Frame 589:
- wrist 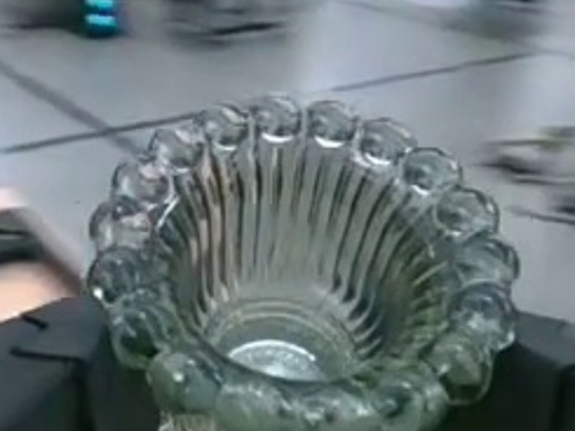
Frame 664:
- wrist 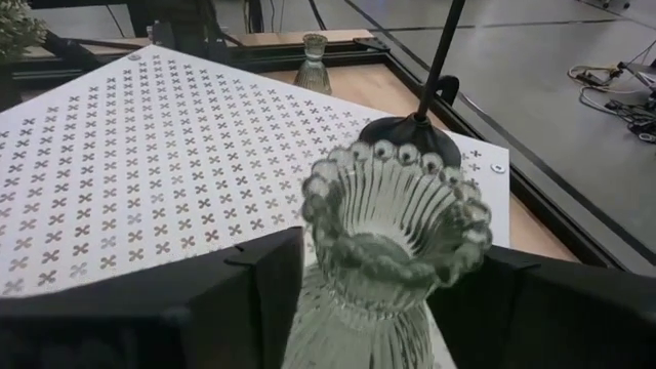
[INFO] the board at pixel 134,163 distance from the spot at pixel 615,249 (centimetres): 204
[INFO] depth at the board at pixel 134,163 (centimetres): 19
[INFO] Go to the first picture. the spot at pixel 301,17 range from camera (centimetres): 589
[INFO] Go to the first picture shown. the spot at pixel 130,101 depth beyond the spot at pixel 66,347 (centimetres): 401
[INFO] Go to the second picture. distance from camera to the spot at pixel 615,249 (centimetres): 157
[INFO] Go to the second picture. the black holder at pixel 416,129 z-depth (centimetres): 20
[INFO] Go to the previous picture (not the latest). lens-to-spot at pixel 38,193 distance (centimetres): 298
